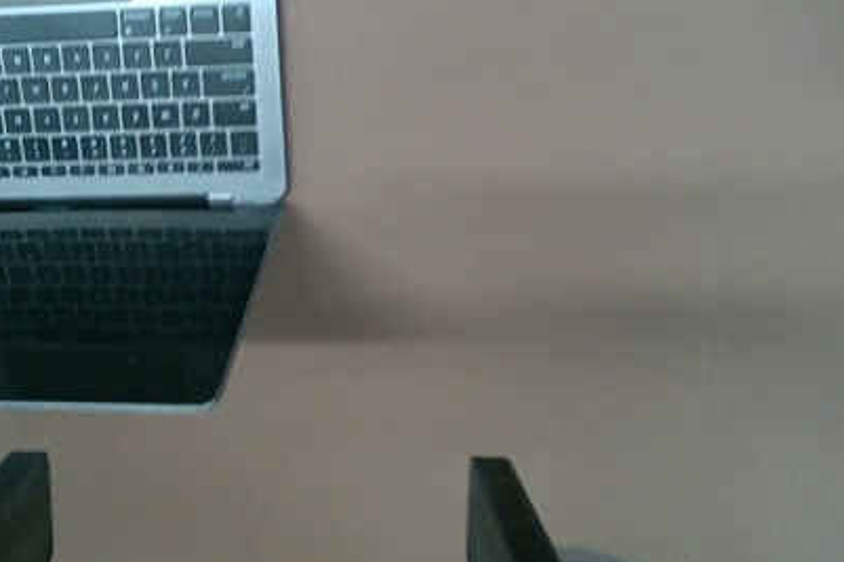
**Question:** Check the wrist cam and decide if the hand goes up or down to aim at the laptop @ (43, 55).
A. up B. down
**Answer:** A

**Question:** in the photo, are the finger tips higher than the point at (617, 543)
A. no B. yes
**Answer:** B

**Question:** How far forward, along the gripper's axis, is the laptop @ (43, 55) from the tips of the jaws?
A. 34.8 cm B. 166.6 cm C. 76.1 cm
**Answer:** A

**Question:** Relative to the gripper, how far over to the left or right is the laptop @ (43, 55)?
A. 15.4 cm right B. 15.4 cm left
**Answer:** B

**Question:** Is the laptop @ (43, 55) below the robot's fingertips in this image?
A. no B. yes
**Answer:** A

